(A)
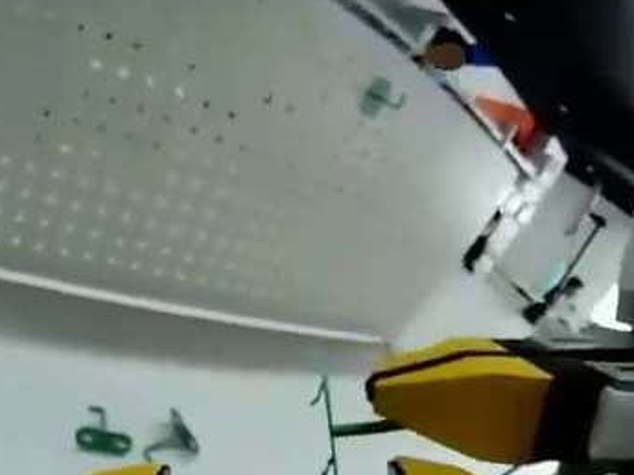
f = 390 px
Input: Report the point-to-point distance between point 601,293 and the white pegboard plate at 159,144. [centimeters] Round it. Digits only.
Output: 526
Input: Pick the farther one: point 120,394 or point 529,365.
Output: point 120,394
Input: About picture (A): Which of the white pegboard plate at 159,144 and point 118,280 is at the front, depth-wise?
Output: white pegboard plate at 159,144
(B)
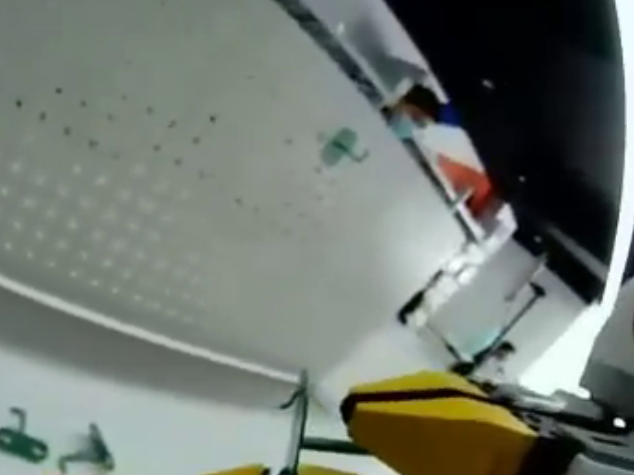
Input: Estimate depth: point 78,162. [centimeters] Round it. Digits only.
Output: 29
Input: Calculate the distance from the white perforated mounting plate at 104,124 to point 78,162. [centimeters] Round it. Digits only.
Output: 4
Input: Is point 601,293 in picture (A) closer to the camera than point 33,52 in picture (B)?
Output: No.
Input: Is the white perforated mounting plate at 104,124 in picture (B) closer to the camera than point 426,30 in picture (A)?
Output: Yes.
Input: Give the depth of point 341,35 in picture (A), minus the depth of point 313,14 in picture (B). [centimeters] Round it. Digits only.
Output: -188
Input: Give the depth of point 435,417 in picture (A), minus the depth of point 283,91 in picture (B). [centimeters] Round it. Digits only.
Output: -26
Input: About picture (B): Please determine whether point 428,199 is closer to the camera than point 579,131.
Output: Yes.
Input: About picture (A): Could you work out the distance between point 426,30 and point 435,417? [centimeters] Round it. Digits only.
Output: 316
